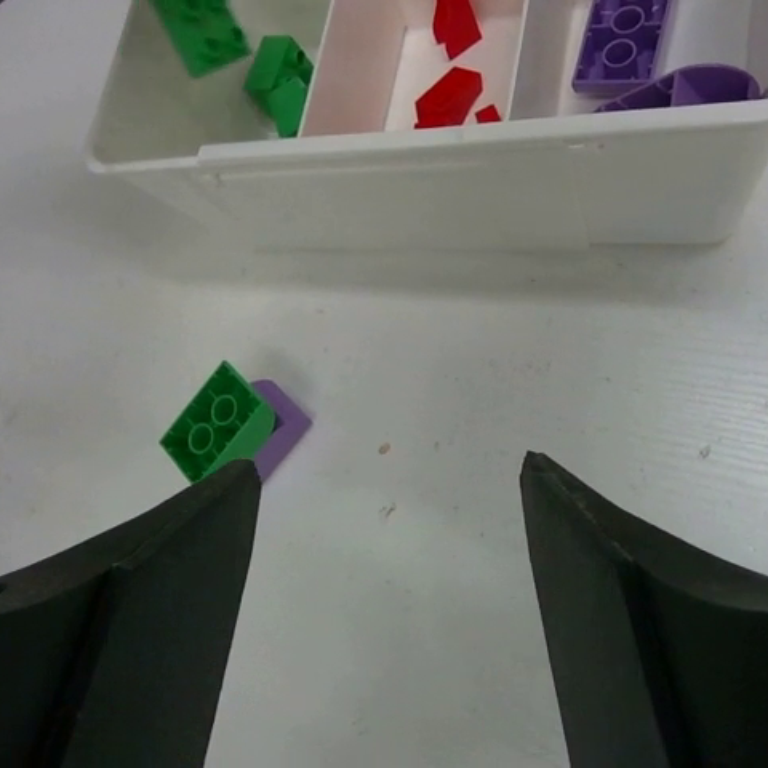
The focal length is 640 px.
> Which half of the photo could you skip when looking for the small green plastic brick at (216,420), left or right?
Right
> If a left-to-right scan line sweeps across the photo, does it pass the gripper after or before the small purple plastic brick at (282,429)?
After
> If this photo were rotated 180 degrees, would the small green plastic brick at (216,420) end up left of centre?
No
> If the red bricks at (450,101) tows the small purple plastic brick at (282,429) behind it, which way is the pair heading in the image, right or left?
Right
> If a horizontal line sweeps up the photo from its bottom edge, which would it touch first, the small purple plastic brick at (282,429) or the red bricks at (450,101)?
The small purple plastic brick
